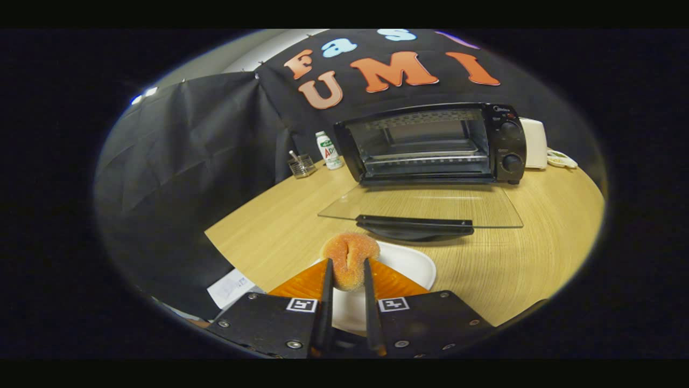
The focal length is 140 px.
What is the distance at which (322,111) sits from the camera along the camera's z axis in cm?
77.2

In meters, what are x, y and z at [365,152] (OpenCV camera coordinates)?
(0.051, -0.124, 0.366)

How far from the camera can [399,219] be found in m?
0.194

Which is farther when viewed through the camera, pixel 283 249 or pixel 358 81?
pixel 358 81

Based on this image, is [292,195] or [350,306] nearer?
[350,306]

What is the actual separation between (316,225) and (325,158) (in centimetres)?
34.7

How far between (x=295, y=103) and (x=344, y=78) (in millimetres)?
359

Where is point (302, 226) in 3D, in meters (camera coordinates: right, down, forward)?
(-0.103, 0.067, 0.314)

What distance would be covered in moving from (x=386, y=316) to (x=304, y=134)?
934mm

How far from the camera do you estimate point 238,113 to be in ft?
1.766

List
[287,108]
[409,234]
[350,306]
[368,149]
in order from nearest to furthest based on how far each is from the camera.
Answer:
[350,306]
[409,234]
[368,149]
[287,108]

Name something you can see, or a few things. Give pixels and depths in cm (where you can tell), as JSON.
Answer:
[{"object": "small bottle", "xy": [328, 151], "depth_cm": 54.8}, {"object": "white plate", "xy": [409, 264], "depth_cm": 15.4}, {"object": "dark handle", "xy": [414, 224], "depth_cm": 17.8}, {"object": "clear holder", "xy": [301, 164]}, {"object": "sugared pastry", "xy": [350, 259], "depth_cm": 12.7}, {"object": "wooden table", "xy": [539, 242]}]

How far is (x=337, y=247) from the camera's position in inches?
5.46

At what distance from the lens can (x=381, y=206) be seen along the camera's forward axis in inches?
11.18

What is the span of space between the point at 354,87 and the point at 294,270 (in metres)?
0.887

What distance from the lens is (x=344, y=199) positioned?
34.9 centimetres

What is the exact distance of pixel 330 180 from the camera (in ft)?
1.572

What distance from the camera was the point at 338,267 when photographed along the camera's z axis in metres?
0.121
